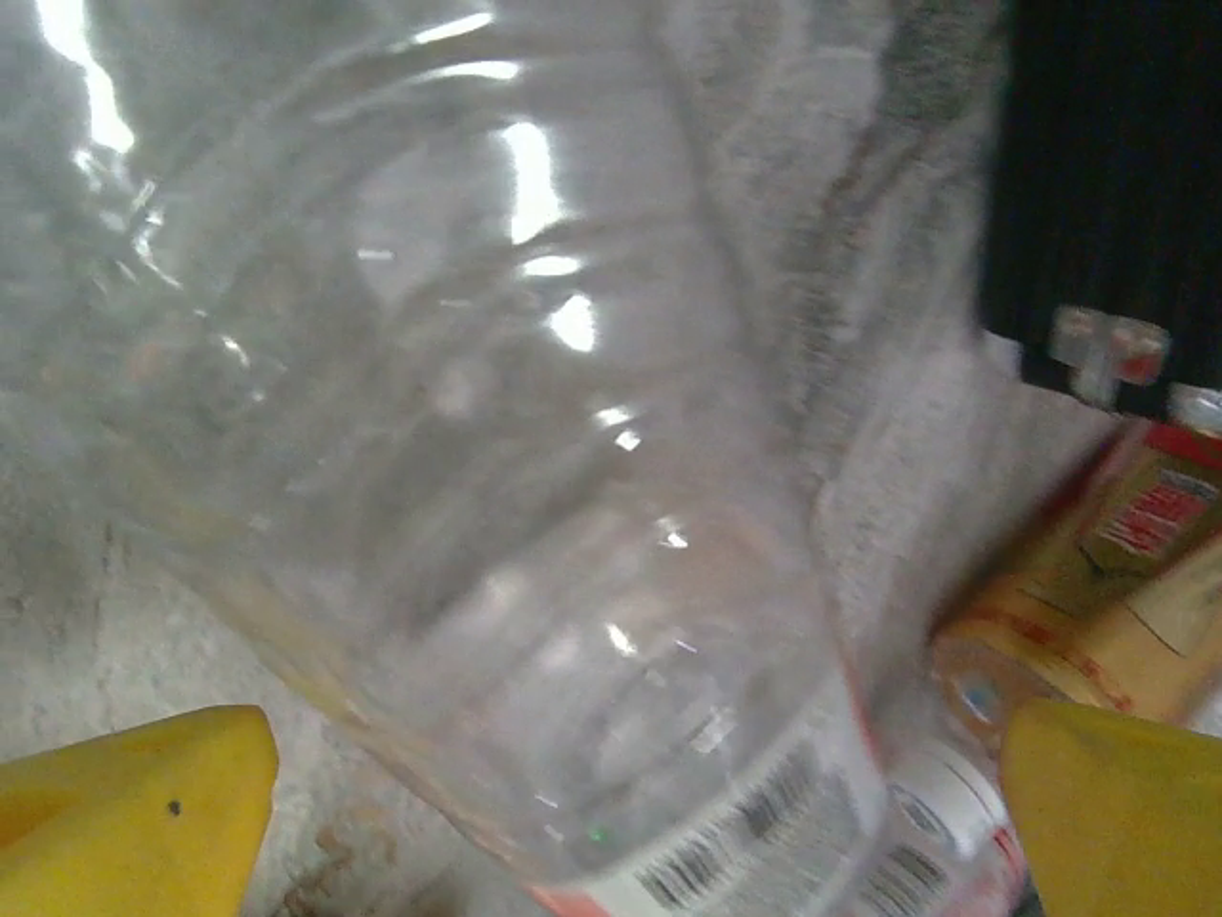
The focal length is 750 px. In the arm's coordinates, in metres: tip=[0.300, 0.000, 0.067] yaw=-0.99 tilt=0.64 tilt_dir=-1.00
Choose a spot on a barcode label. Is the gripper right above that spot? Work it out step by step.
Barcode label: at (905, 883)
Going straight down, the gripper lands at: (471, 576)
Offset right in the image ~ 0.113 m
Offset up in the image ~ -0.142 m
Image right, in the arm's axes = (cos(yaw), sin(yaw)) = (cos(-0.99), sin(-0.99)) = (0.549, -0.836)
Image up, in the arm's axes = (-sin(yaw), cos(yaw)) = (0.836, 0.549)
Move = offset right * image right + offset up * image up = 0.113 * (0.549, -0.836) + (-0.142) * (0.836, 0.549) = (-0.057, -0.172) m
Target = tip + move = (0.300, 0.000) + (-0.057, -0.172) = (0.243, -0.172) m
Distance to move = sqrt((-0.057)**2 + (-0.172)**2) = 0.181 m
Lined up (within 0.02 m)? 0.181 >= 0.02, so no
